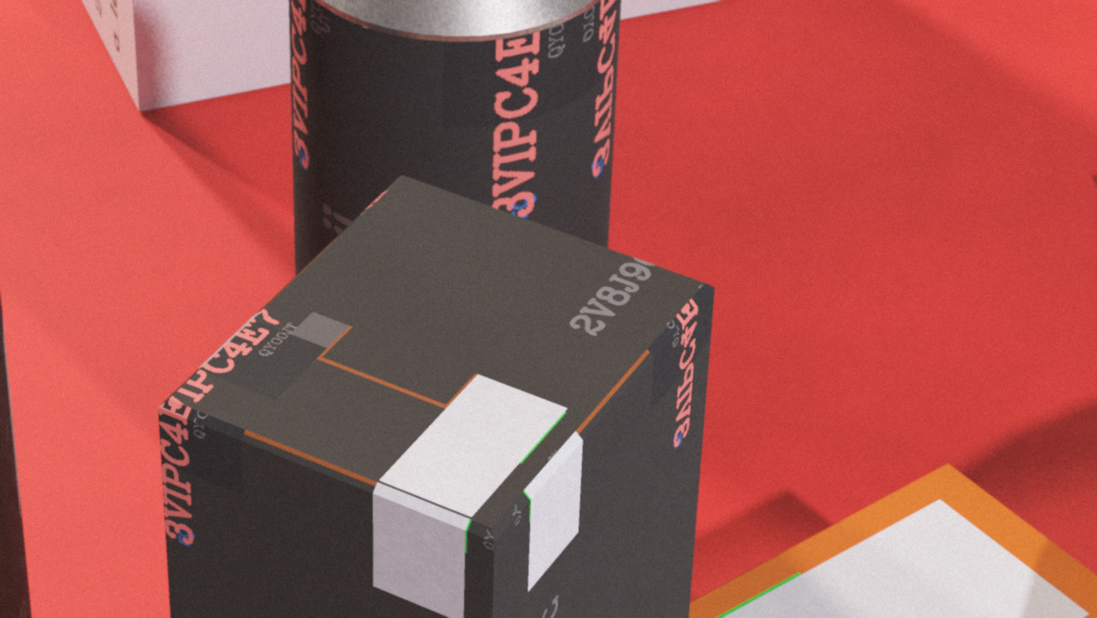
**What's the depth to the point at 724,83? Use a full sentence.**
As far as I can tell, the point at 724,83 is 70.3cm from the camera.

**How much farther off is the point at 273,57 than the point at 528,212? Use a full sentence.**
The distance from the camera to the point at 273,57 exceeds that to the point at 528,212 by 19.0cm.

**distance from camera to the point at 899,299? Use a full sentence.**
The camera depth at the point at 899,299 is 64.2cm.

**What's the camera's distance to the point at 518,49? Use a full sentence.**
The distance between the camera and the point at 518,49 comes out to 48.0cm.

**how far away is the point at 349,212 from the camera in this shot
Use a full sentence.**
Relative to the camera, the point at 349,212 sits at a depth of 50.3cm.

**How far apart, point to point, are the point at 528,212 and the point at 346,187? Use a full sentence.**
The Euclidean distance from the point at 528,212 to the point at 346,187 measures 2.9cm.

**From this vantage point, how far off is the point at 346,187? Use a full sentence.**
Relative to the camera, the point at 346,187 sits at a depth of 50.1cm.

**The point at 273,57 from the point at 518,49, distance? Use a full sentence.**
The segment joining the point at 273,57 and the point at 518,49 has a length of 21.8cm.

